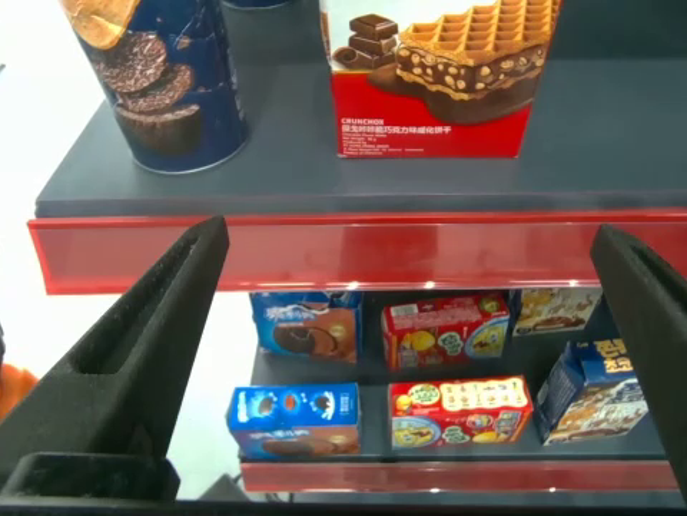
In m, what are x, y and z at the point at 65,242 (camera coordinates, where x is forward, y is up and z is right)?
(0.249, 0.008, -0.143)

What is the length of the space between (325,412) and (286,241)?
30.9cm

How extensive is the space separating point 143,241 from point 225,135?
0.232 ft

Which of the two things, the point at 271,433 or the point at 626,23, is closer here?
the point at 626,23

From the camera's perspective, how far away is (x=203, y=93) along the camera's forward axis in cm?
23.5

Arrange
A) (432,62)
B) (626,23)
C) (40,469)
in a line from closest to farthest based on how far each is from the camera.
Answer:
(40,469) → (432,62) → (626,23)

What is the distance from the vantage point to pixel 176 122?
240 mm

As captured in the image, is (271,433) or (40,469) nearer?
(40,469)

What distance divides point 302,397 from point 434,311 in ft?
0.62

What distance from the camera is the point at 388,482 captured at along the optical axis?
1.844 ft

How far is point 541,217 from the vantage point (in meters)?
0.23

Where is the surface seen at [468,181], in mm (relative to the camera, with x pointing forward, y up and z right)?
(241, 40, 66)

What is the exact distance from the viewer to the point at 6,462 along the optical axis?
0.222ft

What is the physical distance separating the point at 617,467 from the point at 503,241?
0.45 meters

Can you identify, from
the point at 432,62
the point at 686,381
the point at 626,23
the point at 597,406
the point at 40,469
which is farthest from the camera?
the point at 597,406

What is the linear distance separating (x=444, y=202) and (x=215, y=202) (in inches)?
4.63

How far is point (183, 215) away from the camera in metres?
0.25

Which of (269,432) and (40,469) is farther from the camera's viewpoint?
(269,432)

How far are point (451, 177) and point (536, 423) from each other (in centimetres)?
42.5

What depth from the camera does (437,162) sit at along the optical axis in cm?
25.2

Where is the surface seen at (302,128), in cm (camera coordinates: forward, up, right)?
(28.2, 7.7, -2.4)

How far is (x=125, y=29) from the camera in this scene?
205mm

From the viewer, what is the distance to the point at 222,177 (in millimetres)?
257
